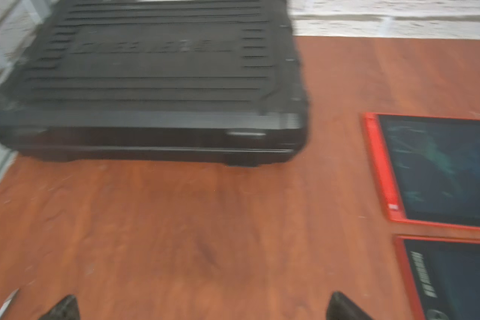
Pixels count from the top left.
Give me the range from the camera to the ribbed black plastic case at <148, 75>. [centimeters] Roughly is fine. 29 cm
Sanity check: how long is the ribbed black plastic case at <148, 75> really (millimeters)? 351 mm
